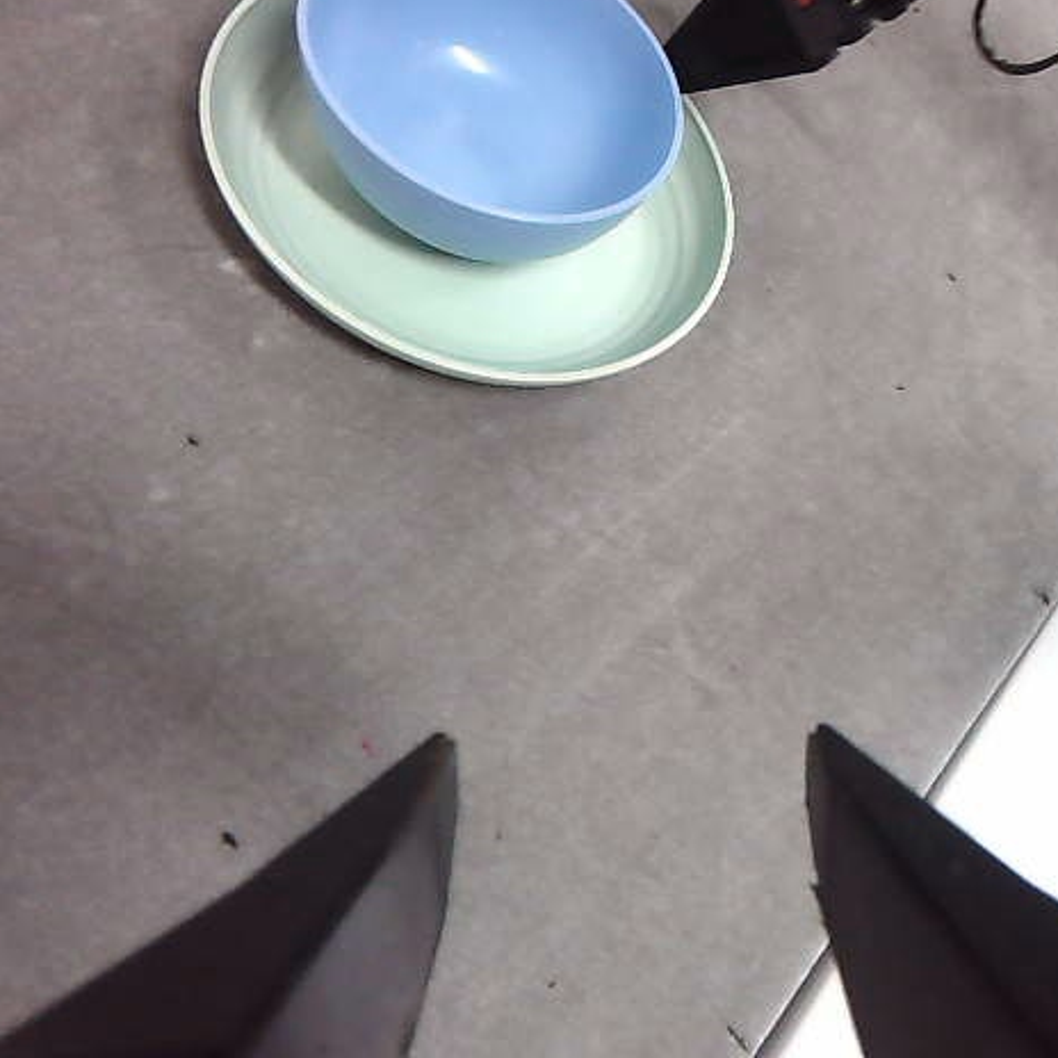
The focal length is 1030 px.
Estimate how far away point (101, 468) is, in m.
0.309
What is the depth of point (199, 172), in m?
0.367
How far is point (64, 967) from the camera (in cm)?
25.7
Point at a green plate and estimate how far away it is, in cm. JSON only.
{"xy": [584, 315], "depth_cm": 40.2}
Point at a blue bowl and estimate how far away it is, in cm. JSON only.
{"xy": [498, 110], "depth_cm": 42.5}
